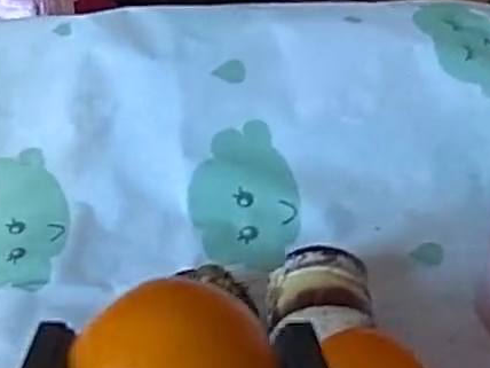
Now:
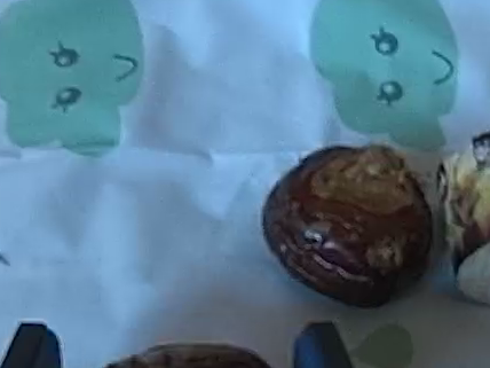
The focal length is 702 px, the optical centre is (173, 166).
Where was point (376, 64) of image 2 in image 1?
[237, 215]
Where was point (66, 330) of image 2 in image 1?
out of view
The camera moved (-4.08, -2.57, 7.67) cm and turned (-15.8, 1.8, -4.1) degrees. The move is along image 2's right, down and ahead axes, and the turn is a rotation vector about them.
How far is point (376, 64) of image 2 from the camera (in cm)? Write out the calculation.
In image 1: (237, 215)
Lens distortion: too large to triangulate
Estimated depth: about 19.6 cm
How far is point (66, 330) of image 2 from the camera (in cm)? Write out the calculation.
In image 1: out of view, so can't triangulate
Estimated depth: about 14.8 cm
